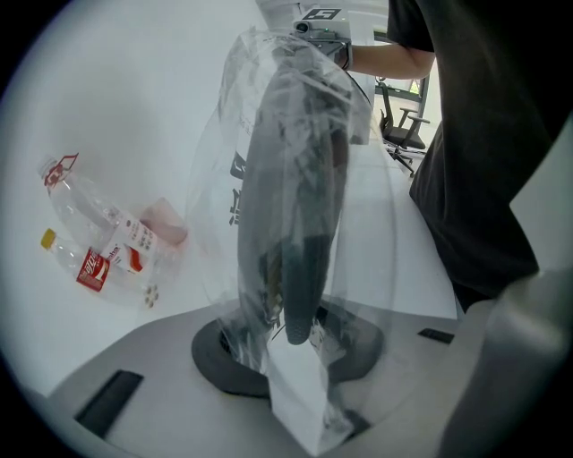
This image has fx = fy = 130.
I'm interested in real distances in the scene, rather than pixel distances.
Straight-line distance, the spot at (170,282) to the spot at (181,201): 8.6 inches.
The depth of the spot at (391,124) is 52.3 inches.
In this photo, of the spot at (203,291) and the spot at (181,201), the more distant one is the spot at (181,201).
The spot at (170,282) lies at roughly 9.0 inches from the camera.
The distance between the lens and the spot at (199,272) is 9.0 inches.
